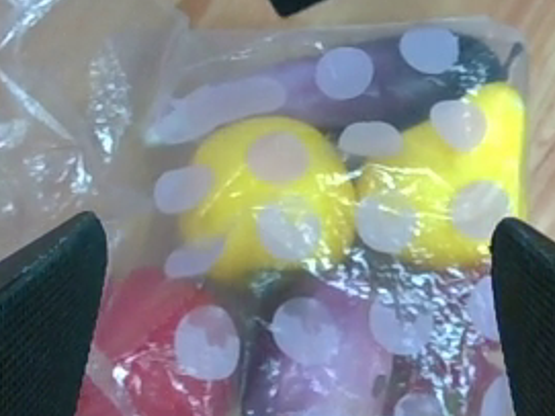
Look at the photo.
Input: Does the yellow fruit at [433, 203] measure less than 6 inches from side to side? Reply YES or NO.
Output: YES
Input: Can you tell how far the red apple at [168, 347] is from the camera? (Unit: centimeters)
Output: 27.5 centimeters
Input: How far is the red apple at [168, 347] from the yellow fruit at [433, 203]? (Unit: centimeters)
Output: 12.1 centimeters
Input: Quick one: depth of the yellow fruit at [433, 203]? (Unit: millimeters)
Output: 327 millimeters
